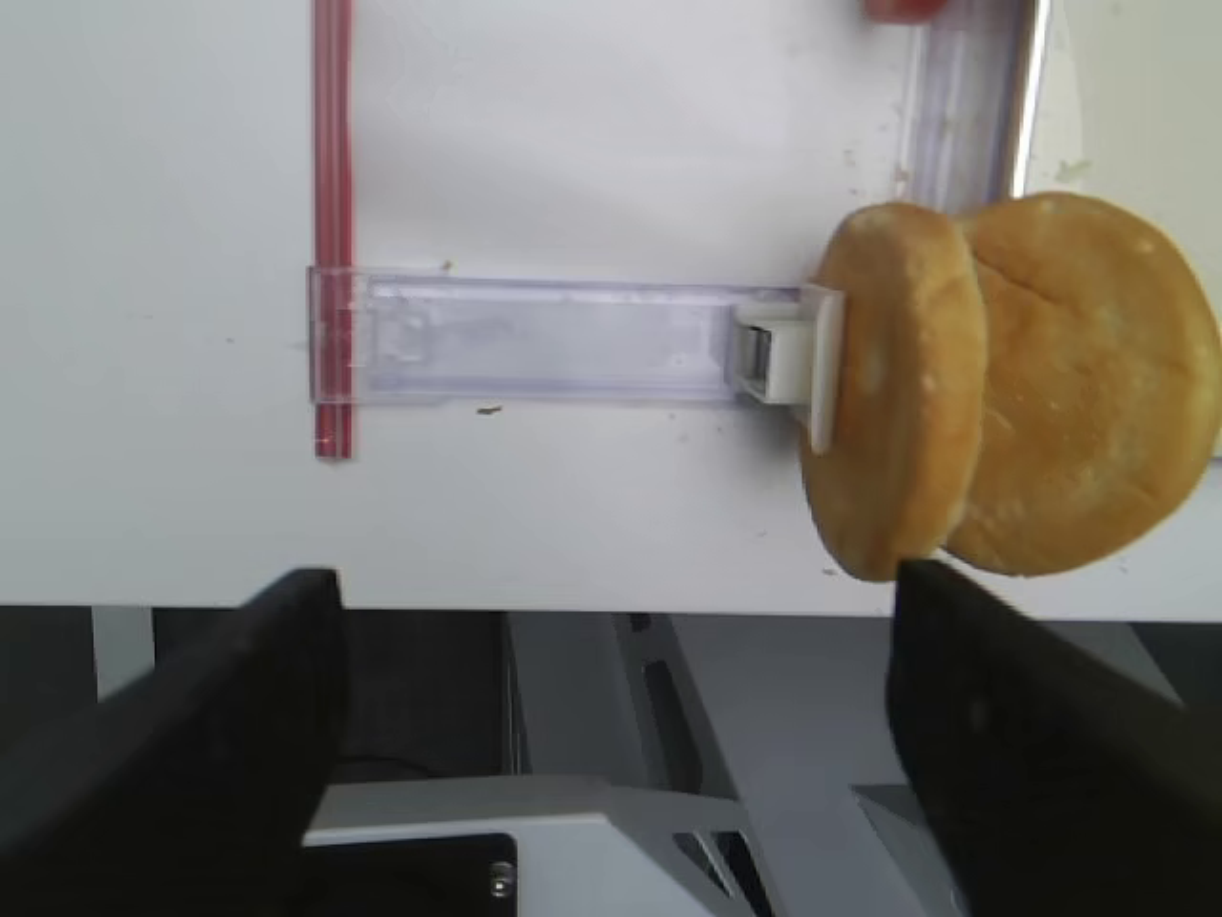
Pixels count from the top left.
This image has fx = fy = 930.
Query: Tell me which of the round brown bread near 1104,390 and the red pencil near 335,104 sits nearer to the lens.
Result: The round brown bread.
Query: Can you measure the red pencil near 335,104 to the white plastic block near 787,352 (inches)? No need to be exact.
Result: About 5 in.
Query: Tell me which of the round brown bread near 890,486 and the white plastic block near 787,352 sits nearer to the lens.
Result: The round brown bread.
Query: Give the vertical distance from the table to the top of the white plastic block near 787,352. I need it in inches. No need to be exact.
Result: About 2 in.
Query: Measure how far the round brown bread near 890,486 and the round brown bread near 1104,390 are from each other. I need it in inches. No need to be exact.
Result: About 2 in.
